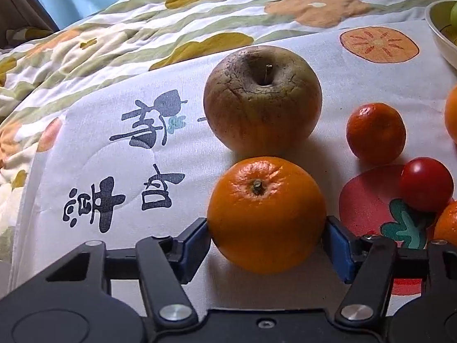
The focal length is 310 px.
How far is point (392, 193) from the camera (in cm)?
17.5
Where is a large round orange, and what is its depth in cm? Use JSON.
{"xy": [266, 213], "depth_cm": 12.2}
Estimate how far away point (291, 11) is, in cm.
76.5
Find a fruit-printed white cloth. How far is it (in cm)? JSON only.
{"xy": [107, 132], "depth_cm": 24.4}
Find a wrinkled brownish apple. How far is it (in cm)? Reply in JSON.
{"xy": [262, 103], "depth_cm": 16.2}
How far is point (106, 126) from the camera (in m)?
0.250
